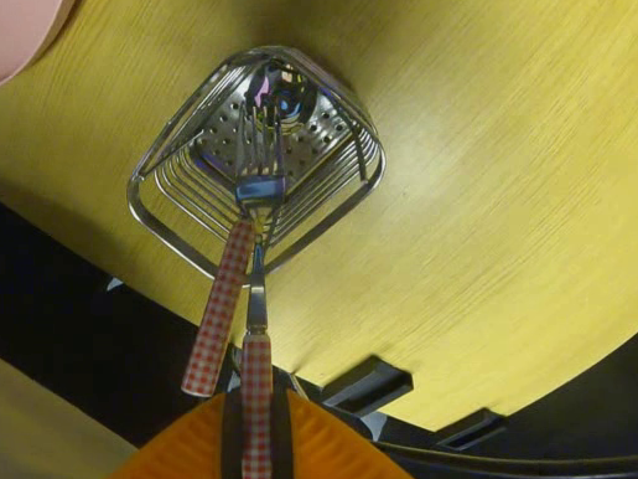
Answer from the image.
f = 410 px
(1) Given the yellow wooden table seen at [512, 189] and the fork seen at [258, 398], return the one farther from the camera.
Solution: the yellow wooden table
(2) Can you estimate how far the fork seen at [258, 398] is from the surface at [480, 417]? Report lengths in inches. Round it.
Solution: 13 in
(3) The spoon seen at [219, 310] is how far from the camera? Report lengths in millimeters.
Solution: 154 mm
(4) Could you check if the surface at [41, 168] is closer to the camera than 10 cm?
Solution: no
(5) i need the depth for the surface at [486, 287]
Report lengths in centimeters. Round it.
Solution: 28 cm
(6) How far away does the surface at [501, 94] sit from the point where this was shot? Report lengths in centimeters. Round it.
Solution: 21 cm
